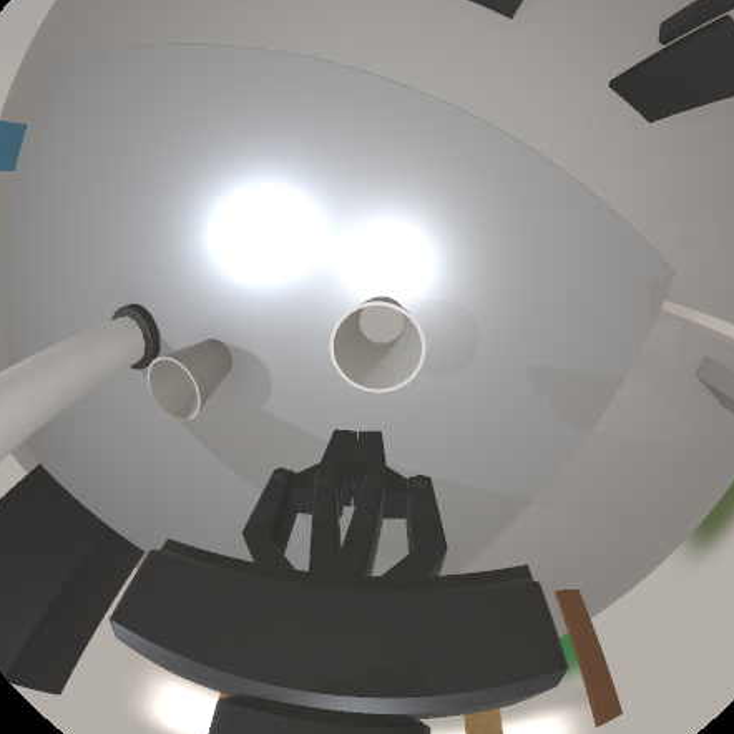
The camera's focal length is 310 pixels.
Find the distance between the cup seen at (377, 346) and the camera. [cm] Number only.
32.1

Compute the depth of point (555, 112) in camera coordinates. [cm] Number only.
84.4

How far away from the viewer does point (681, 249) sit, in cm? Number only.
97.1

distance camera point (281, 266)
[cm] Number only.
30.9

